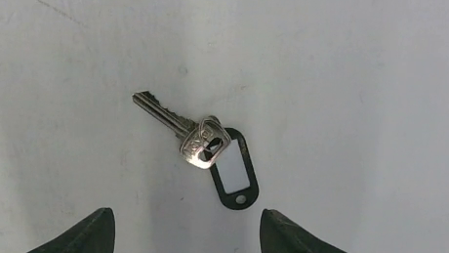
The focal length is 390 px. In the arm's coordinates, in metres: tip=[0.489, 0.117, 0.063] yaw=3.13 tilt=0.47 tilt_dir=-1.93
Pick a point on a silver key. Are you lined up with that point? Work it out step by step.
Silver key: pixel (205, 139)
Where the gripper would land: (168, 161)
Error right in the image ≈ 0.018 m
Error up in the image ≈ 0.012 m
Image right, in the arm's axes = (cos(yaw), sin(yaw)) = (cos(3.13), sin(3.13)) = (-1.000, 0.012)
Image up, in the arm's axes = (-sin(yaw), cos(yaw)) = (-0.012, -1.000)
Move = error right · image right + error up · image up = 0.018 · (-1.000, 0.012) + 0.012 · (-0.012, -1.000) = (-0.018, -0.012) m
Goal = tip + move = (0.489, 0.117) + (-0.018, -0.012) = (0.471, 0.105) m
Length of the move = √((-0.018)² + (-0.012)²) = 0.022 m
Lined up (within 0.02 m)? 0.022 ≥ 0.02, so no
